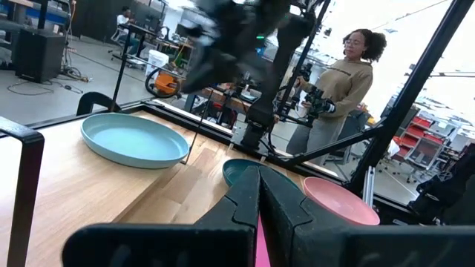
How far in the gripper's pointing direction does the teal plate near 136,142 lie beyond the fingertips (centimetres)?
~32.7 centimeters.

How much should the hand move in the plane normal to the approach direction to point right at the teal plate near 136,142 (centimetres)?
Left: 20.7 centimeters; down: 11.2 centimeters.

